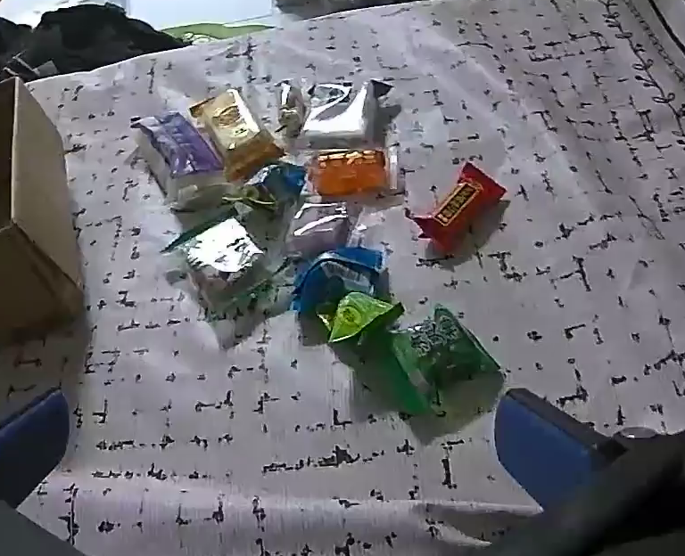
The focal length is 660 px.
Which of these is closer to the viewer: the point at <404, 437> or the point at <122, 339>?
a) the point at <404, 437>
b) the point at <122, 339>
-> a
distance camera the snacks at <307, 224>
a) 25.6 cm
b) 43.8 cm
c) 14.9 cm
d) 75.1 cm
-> b
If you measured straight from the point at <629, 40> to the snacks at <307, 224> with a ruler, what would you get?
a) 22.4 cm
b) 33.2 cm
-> b
